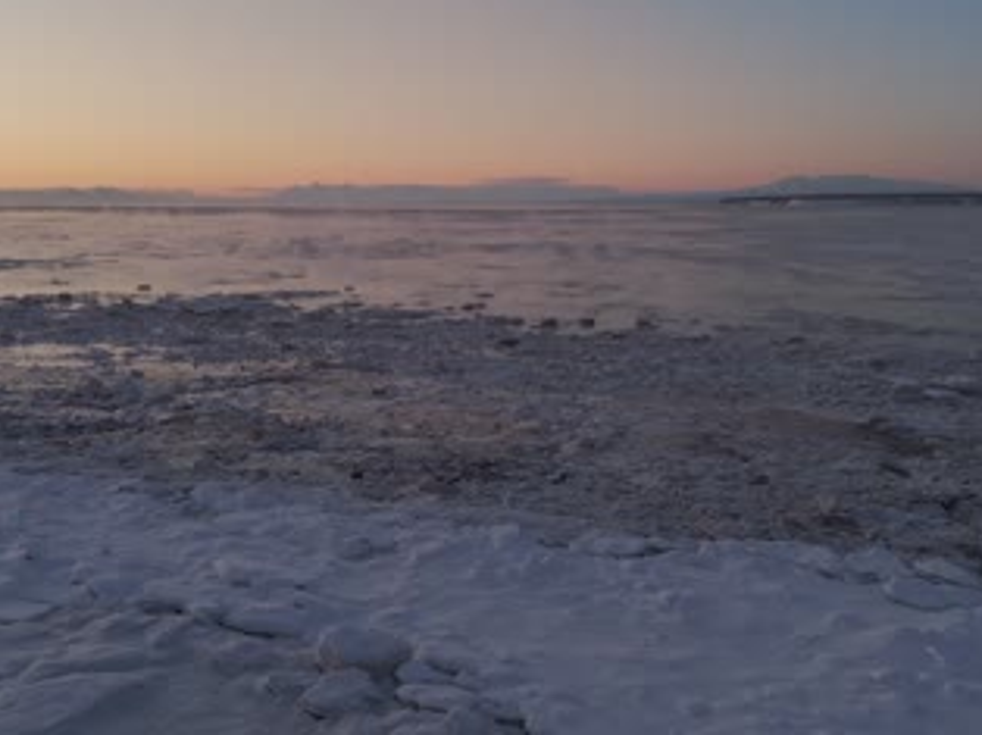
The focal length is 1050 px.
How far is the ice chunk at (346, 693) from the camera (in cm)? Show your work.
Edge pixels: (298, 703), (377, 684)
Actual size ≈ 35.3 cm
Size in the image = √((377 − 298)² + (703 − 684)²) = 81 px
Distance = focal length × actual size / size in the image = 1050 × 35.3 / 81 = 457.6 cm
